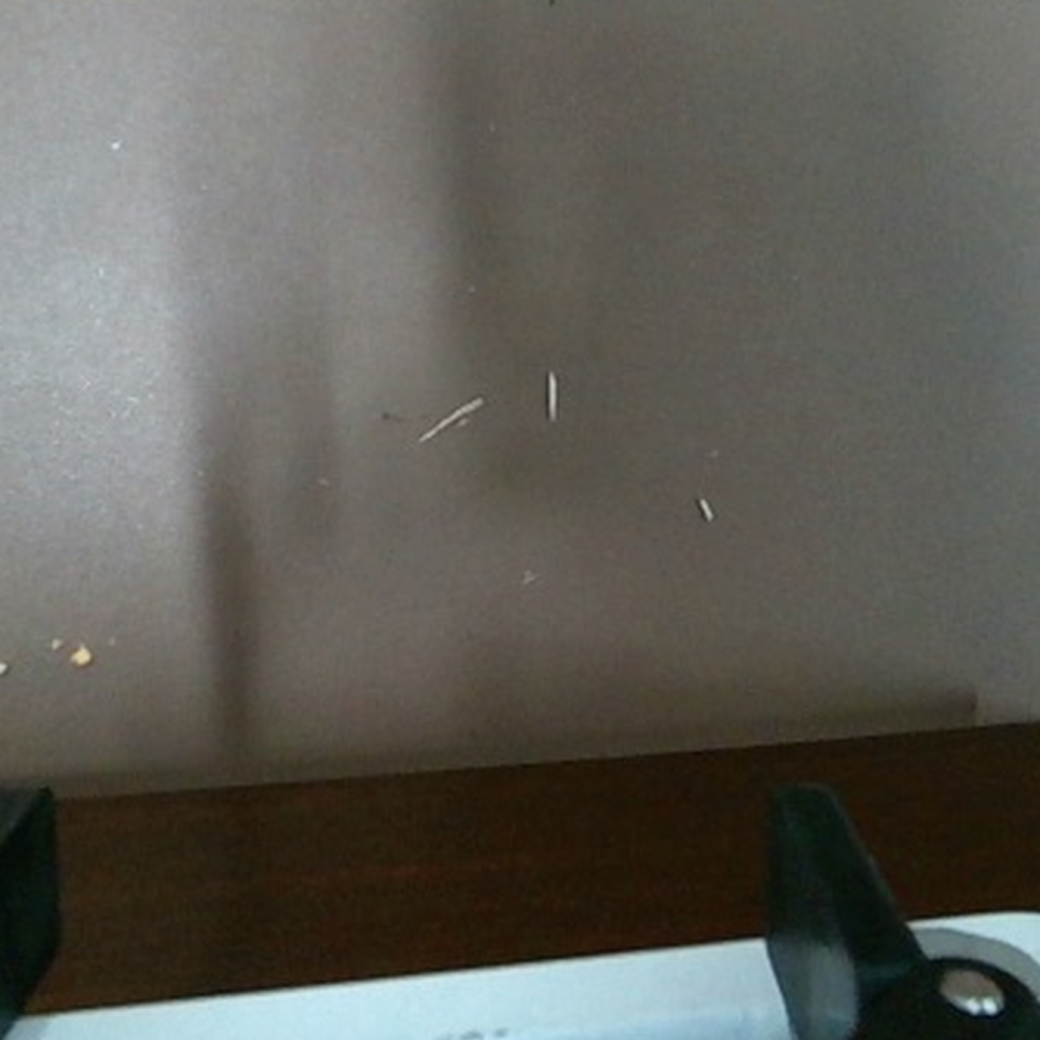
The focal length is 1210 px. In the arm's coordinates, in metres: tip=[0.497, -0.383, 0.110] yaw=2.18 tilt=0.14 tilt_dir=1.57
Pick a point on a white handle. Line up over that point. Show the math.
White handle: pixel (476, 1022)
Where the gripper would land: (381, 548)
Offset right in the picture: about 0.007 m
Offset up in the picture: about -0.018 m
Picture right, in the arm's axes = (cos(yaw), sin(yaw)) = (cos(2.18), sin(2.18)) = (-0.572, 0.820)
Picture up, in the arm's axes = (-sin(yaw), cos(yaw)) = (-0.820, -0.572)
Move = offset right * picture right + offset up * picture up = 0.007 * (-0.572, 0.820) + (-0.018) * (-0.820, -0.572) = (0.011, 0.016) m
Target = tip + move = (0.497, -0.383) + (0.011, 0.016) = (0.508, -0.367) m
Length of the move = sqrt(0.011^2 + 0.016^2) = 0.019 m
Already lined up (within 0.02 m)? 0.019 < 0.02, so yes
